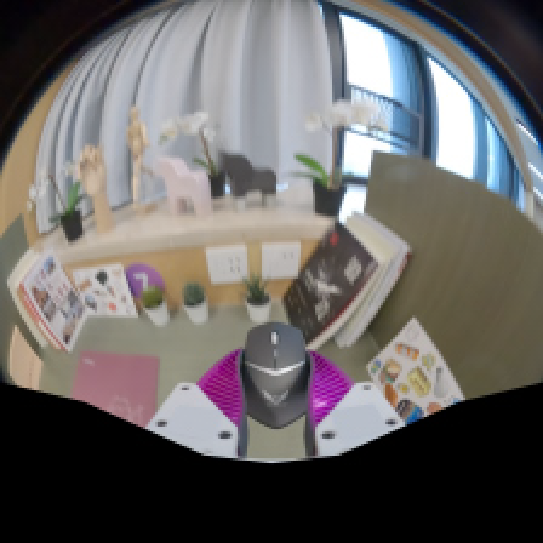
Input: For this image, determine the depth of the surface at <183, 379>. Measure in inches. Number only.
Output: 14.0
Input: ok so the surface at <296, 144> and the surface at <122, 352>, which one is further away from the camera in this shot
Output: surface at <296, 144>
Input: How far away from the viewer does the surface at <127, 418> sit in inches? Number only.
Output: 9.8
